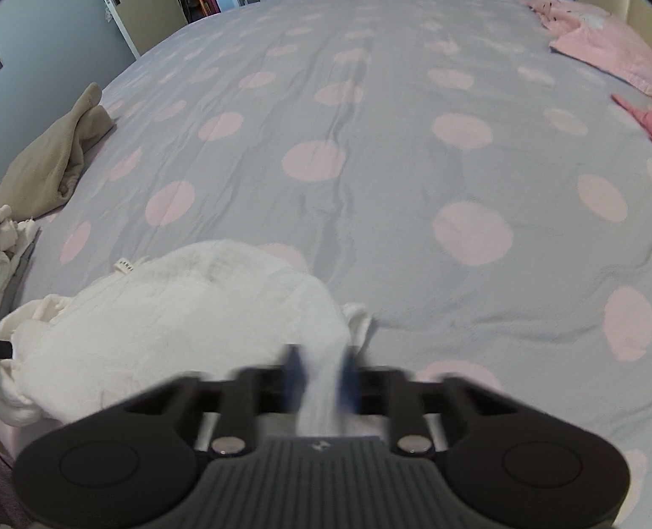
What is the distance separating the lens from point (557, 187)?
0.251 m

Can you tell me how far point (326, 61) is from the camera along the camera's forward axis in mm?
464

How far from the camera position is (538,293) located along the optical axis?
0.203m

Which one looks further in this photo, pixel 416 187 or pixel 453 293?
pixel 416 187

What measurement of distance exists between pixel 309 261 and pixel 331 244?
0.073 feet

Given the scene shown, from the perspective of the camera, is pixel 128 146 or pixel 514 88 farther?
pixel 128 146

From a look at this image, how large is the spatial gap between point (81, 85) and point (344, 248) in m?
2.107

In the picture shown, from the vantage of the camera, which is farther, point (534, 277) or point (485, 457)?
point (534, 277)

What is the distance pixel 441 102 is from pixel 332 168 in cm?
17.8

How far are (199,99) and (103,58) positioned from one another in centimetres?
181.2

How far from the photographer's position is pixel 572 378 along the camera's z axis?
165 millimetres

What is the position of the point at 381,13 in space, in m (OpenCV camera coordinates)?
(0.139, -0.638, 0.622)

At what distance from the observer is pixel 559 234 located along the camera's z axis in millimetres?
225

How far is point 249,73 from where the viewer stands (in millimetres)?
501

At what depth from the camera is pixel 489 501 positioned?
3.9cm

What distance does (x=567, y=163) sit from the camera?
0.868 feet

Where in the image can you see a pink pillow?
(603, 44)

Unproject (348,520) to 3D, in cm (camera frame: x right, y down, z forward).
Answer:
(0.4, 3.9, 3.8)
